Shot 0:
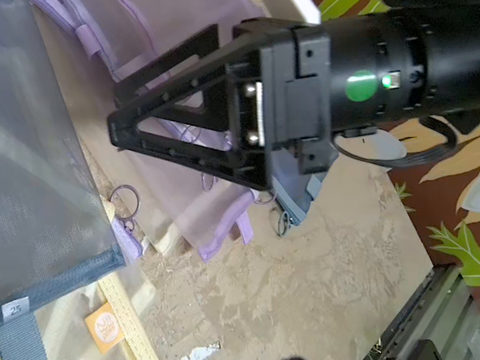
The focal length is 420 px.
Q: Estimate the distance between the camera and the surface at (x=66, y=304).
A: Approximately 234 mm.
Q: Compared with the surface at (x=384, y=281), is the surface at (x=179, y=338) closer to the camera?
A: Yes.
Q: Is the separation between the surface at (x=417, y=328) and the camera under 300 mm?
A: No.
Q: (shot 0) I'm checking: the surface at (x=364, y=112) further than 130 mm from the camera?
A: Yes.
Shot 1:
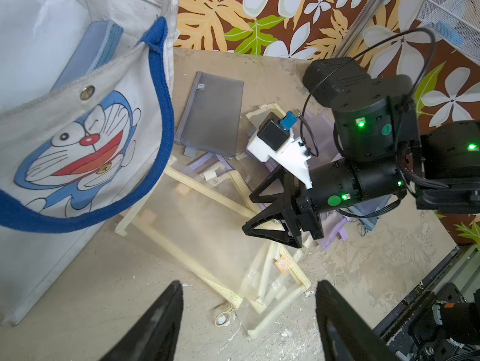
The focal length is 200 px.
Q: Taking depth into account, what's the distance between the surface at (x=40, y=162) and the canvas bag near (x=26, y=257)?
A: Around 113 mm, point to point.
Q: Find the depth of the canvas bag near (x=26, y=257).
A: Looks like 214 mm.
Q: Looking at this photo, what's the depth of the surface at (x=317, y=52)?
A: It's roughly 747 mm from the lens.
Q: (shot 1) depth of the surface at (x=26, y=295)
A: Its depth is about 238 mm.
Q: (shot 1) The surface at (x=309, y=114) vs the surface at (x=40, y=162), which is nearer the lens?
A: The surface at (x=40, y=162), I think.
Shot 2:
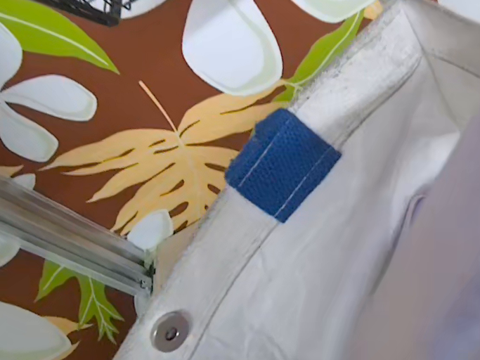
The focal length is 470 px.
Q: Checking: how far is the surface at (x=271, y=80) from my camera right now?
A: About 455 mm from the camera.
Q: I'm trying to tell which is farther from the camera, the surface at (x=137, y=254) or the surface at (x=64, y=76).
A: The surface at (x=137, y=254), by depth.
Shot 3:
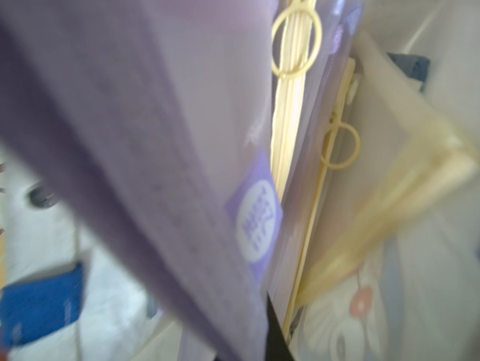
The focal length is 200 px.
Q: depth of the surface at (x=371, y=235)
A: I'd say 77 mm.
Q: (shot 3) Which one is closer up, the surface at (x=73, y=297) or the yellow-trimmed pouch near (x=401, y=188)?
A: The yellow-trimmed pouch near (x=401, y=188), by the look of it.
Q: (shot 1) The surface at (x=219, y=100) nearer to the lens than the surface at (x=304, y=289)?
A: No.
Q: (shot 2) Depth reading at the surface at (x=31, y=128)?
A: It's about 479 mm away.
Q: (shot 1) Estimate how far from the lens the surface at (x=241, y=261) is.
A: Depth: 334 mm.
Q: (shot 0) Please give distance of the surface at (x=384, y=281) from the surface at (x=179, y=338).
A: The distance is about 332 mm.
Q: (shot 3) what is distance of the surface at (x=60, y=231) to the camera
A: Looks like 132 mm.
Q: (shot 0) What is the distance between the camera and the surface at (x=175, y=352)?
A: 299 mm.
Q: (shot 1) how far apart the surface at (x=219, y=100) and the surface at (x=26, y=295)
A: Roughly 417 mm in a straight line.
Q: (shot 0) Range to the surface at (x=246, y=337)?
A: The camera is 357 mm from the surface at (x=246, y=337).
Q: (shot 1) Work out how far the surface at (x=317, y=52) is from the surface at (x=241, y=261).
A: Approximately 771 mm.
